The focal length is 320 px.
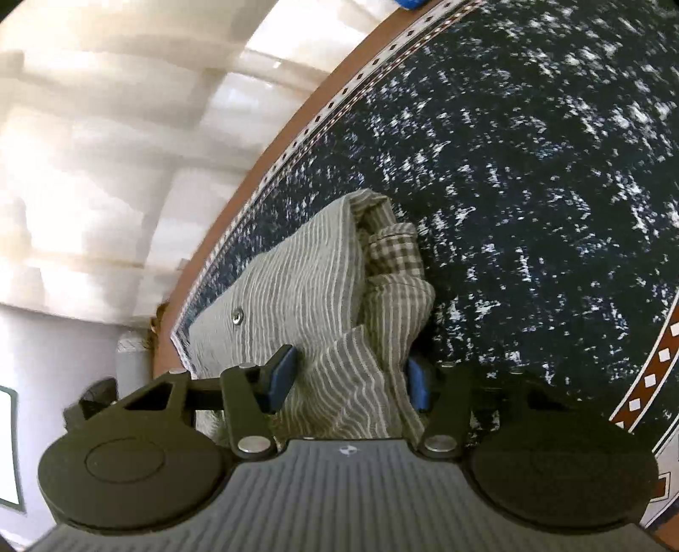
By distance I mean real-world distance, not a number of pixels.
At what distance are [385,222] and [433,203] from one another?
0.118 ft

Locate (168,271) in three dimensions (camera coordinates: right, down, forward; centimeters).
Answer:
(-45.7, -3.3, 71.5)

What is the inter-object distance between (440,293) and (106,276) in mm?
853

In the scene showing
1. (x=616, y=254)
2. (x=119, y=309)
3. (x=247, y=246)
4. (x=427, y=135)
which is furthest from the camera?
(x=119, y=309)

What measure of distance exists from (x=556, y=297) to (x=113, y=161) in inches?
22.11

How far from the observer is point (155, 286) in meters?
0.767

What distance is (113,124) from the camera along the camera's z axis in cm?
31.3

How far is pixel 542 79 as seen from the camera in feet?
0.396

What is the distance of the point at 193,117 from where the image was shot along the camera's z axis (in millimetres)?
351

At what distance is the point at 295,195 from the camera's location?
29.4cm

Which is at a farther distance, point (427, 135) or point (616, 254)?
point (427, 135)

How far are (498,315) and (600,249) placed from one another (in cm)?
5.5

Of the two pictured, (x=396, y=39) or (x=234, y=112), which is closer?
(x=396, y=39)

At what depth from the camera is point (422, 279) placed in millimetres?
147

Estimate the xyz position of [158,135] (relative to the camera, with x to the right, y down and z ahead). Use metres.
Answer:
(-0.273, -0.215, 0.359)

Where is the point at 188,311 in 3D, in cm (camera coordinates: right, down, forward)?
(-29.1, 4.8, 52.7)

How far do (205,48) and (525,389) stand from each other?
1.369 feet

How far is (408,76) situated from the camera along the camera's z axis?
0.670 feet

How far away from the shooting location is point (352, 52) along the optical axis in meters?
0.297

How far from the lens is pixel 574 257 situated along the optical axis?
4.15 inches

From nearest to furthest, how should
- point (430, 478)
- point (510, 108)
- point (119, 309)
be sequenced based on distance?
point (430, 478) < point (510, 108) < point (119, 309)

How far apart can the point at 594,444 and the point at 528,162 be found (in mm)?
128
